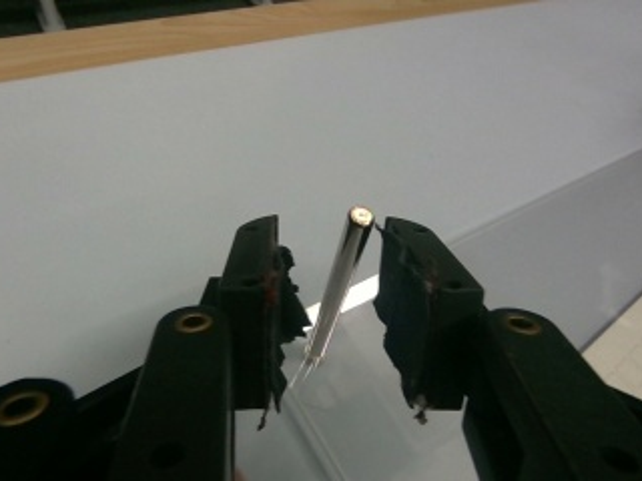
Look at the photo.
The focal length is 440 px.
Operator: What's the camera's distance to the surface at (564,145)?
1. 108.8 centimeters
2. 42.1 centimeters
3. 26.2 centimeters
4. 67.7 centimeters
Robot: 3.
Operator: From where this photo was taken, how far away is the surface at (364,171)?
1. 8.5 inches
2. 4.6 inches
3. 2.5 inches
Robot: 1.
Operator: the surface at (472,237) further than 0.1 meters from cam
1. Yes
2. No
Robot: 1.
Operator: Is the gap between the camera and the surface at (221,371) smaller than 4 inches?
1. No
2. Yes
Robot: 2.
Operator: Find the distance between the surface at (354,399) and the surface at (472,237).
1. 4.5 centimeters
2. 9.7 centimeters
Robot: 2.
